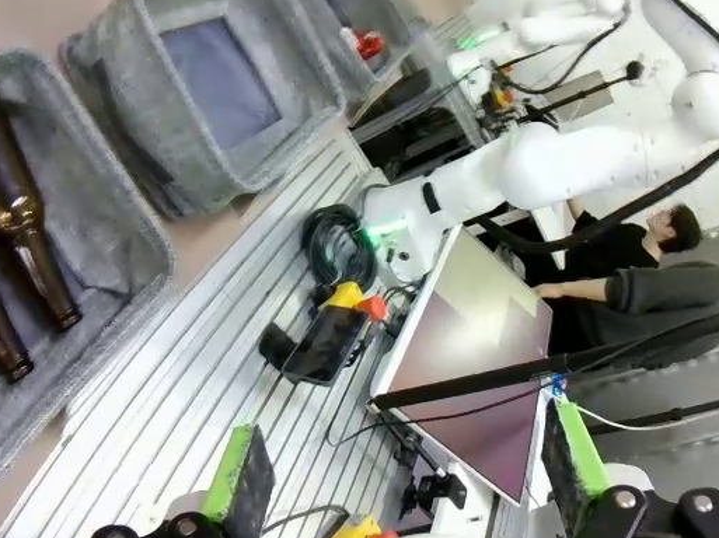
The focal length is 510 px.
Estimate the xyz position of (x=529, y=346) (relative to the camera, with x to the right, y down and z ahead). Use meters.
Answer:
(0.388, 0.177, 1.112)

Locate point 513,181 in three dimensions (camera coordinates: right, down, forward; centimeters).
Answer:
(24.5, -14.2, 78.0)

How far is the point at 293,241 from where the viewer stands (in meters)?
0.81

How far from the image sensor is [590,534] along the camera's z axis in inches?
3.12

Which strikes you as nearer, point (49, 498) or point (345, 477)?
point (49, 498)

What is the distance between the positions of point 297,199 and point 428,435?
1.484 feet

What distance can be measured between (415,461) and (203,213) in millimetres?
622

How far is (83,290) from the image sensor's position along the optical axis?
0.36 metres

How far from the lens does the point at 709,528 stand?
0.07 metres

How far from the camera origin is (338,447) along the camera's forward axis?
29.39 inches

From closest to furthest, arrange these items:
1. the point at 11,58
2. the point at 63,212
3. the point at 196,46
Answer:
the point at 11,58
the point at 63,212
the point at 196,46

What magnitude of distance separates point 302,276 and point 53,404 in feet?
1.83

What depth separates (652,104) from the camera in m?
2.83

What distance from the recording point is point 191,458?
1.784ft

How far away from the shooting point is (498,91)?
2010mm

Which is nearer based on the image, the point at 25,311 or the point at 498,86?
the point at 25,311

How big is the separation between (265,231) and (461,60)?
1.41 metres

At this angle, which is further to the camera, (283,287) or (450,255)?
(450,255)

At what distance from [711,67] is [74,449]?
96.6 cm

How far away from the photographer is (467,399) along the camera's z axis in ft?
2.98

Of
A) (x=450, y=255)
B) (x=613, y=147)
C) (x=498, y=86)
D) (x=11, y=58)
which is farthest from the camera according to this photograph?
(x=498, y=86)

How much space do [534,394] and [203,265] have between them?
0.82 m

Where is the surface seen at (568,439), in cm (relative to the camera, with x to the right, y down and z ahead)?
(5.3, 4.3, 11.7)
